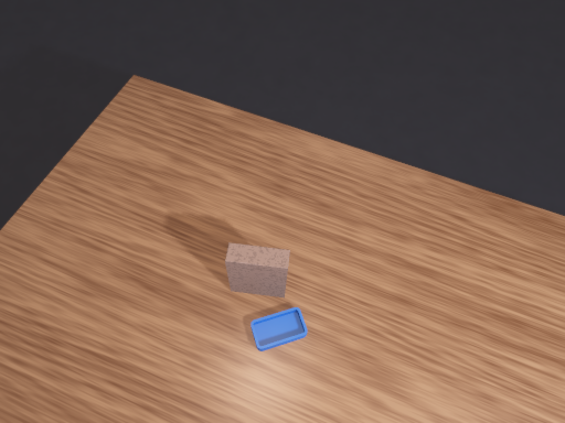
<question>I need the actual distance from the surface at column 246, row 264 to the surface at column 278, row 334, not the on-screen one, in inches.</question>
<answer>5 inches</answer>
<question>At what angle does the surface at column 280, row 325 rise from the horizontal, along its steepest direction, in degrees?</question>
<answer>0°</answer>
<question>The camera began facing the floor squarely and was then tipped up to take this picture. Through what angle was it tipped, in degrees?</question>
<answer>31°</answer>
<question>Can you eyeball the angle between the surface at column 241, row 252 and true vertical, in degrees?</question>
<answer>90°</answer>
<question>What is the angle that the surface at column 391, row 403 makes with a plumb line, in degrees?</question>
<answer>90°</answer>
